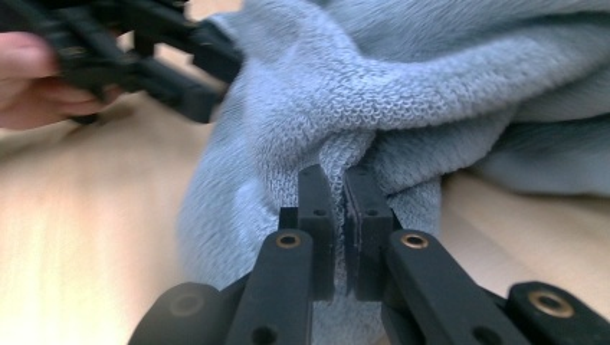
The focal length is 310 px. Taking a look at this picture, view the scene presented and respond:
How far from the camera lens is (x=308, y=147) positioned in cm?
10.8

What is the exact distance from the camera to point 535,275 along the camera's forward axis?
109mm

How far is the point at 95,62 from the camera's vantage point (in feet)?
0.506

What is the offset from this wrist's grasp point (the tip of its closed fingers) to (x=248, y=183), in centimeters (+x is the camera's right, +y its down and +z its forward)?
(-3.3, -0.2, 2.4)

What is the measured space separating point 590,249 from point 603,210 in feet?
0.061

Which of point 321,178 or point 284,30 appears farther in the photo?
point 284,30

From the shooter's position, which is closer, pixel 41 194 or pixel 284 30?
pixel 284 30

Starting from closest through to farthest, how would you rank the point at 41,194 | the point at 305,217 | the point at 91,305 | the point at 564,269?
the point at 305,217
the point at 564,269
the point at 91,305
the point at 41,194

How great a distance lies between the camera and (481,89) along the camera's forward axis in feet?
0.295

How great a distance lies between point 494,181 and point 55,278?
0.755 ft

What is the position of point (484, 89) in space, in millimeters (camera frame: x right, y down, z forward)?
(52, -24, 90)

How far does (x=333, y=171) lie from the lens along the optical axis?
108mm

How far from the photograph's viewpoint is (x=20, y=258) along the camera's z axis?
18.9 cm

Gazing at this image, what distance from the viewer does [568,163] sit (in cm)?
13.0

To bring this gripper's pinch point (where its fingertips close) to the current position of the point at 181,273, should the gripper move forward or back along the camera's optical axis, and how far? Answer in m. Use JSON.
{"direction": "forward", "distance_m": 0.031}

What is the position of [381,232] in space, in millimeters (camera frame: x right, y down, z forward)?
(19, 15, 78)

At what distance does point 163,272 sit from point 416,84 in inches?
5.58

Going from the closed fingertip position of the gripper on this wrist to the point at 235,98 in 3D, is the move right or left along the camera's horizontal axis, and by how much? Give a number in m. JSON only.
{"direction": "left", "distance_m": 0.047}

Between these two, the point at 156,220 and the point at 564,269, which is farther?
the point at 156,220

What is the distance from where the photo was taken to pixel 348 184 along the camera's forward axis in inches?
3.70

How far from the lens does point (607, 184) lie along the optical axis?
4.69 inches

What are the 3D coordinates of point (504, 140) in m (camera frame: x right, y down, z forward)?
(0.093, -0.015, 0.145)

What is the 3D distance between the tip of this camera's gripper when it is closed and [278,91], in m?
0.046

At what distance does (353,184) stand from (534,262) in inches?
3.01

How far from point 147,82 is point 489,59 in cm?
15.5

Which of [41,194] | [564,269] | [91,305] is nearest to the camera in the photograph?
[564,269]

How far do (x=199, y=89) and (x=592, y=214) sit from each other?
17.8cm
